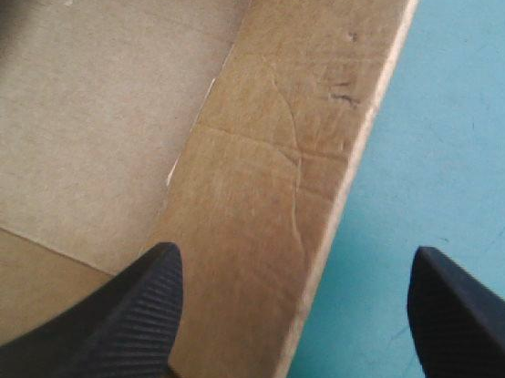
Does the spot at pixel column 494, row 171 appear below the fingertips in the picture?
no

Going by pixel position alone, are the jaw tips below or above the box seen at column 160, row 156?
below

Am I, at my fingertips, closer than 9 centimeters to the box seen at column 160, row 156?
no

